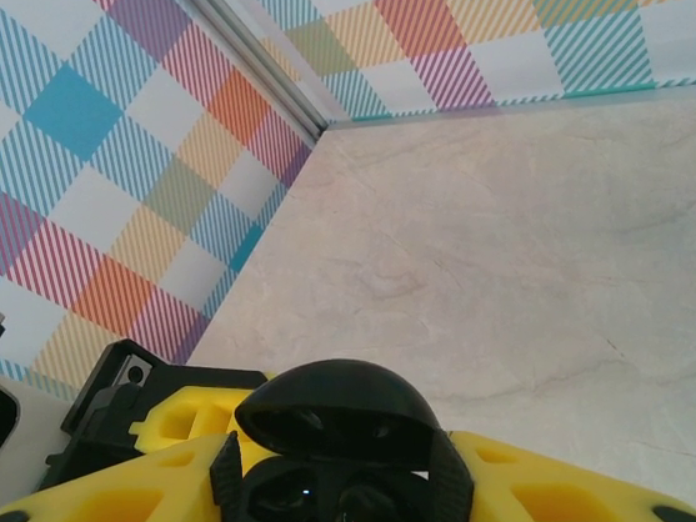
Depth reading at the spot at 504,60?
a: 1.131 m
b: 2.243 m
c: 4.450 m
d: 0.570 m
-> d
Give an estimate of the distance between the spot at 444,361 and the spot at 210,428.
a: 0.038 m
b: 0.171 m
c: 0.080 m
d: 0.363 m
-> d
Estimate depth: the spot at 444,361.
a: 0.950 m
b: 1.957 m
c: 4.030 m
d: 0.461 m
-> d
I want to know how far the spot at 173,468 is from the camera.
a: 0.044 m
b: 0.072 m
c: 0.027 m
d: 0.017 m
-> b
